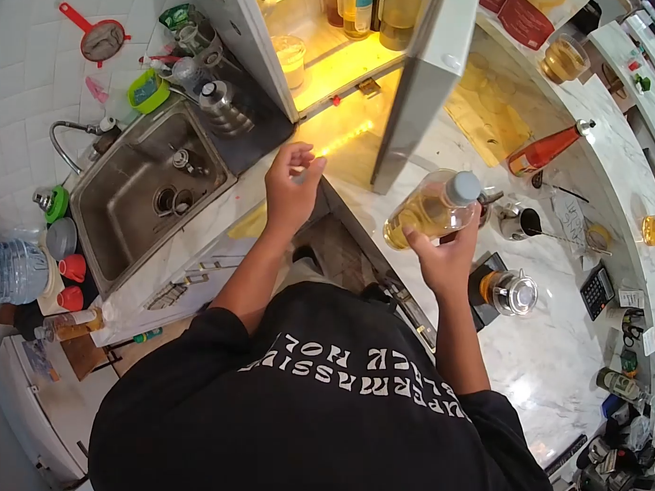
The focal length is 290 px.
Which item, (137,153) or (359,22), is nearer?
(359,22)

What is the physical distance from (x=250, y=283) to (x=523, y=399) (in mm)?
787

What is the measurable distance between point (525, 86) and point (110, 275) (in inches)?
51.46

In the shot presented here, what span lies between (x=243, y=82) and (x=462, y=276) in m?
0.65

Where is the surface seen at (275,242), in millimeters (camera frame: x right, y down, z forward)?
(-76, -5, 421)

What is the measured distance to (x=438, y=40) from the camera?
175 millimetres

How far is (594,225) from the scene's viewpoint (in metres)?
0.57

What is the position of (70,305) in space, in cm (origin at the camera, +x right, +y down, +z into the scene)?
(-76.9, 17.7, 59.7)

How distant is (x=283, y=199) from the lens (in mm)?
416

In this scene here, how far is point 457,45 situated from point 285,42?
1.524ft

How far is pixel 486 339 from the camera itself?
2.014ft

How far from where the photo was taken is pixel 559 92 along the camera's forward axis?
0.38 meters

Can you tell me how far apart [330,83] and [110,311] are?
863mm

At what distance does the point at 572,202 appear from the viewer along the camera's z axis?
60.4 cm

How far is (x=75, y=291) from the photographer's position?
63.2 cm

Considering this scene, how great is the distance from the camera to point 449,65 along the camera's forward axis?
0.18 metres

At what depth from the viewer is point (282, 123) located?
65.4 centimetres

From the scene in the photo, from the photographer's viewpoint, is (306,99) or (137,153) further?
(137,153)

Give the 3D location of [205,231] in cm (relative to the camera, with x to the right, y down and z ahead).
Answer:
(-30.2, -3.5, 67.4)

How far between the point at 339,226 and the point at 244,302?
1038 millimetres
